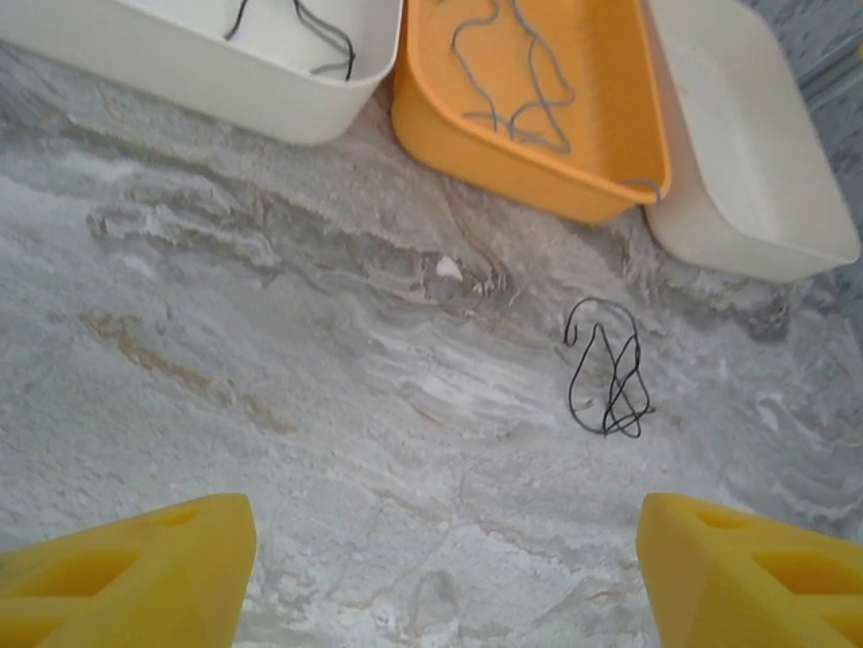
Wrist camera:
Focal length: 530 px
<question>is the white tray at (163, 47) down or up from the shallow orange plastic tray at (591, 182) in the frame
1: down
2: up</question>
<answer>2</answer>
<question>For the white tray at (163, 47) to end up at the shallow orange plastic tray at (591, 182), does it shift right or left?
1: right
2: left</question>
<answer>1</answer>
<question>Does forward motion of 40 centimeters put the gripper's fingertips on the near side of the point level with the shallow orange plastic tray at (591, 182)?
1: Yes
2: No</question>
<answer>2</answer>
